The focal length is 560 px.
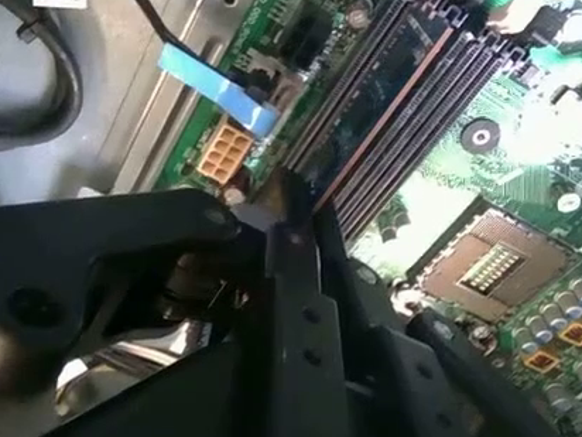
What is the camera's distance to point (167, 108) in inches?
6.69

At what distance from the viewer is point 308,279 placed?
0.104 metres

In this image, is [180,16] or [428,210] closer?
[180,16]

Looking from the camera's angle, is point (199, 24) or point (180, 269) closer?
point (180, 269)

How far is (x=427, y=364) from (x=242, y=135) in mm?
91

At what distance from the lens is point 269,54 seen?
152mm

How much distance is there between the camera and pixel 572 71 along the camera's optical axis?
0.152 m

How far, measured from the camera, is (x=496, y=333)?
8.37 inches

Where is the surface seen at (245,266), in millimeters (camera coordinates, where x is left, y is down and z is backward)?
(9, 9, -107)

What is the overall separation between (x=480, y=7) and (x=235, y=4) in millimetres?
63

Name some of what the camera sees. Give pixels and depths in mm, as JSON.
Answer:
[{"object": "ram", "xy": [383, 96], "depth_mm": 145}]

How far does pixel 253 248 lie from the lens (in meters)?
0.113

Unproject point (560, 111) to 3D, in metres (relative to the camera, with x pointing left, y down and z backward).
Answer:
(-0.076, -0.030, -0.159)

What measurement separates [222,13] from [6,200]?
0.114 m

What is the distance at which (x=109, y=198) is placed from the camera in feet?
0.313

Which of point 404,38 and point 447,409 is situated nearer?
point 447,409

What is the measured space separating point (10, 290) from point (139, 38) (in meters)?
0.115

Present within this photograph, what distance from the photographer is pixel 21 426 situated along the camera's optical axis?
6.5 centimetres
